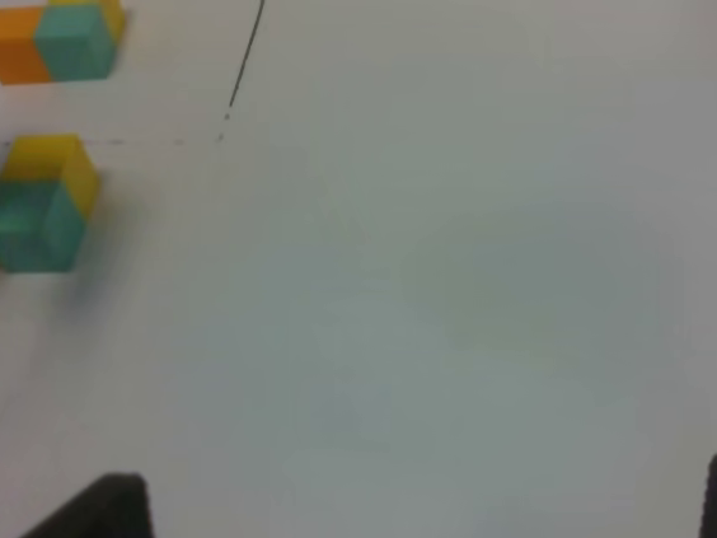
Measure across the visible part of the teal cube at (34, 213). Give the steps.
Physical span ~ 4.9 cm
Edge pixels: (34, 182), (34, 271)
Span in the image = 271 - 182 = 89 px
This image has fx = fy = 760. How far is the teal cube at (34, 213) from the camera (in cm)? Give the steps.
Distance = focal length * physical span / span in the image = 760 * 4.9 / 89 = 41.8 cm
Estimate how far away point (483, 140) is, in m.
0.481
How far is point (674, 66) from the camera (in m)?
0.514
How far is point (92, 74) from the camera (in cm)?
53.5
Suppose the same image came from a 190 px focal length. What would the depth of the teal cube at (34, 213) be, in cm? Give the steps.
Distance = focal length * physical span / span in the image = 190 * 4.9 / 89 = 10.5 cm
